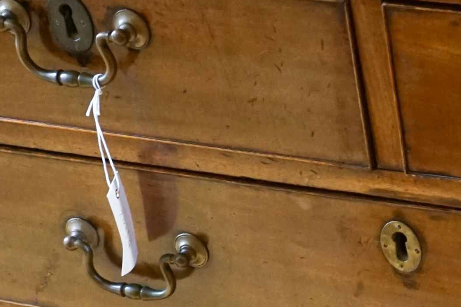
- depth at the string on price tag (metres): 1.54
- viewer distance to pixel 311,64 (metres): 1.45
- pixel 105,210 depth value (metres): 1.58
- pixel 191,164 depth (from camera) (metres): 1.53
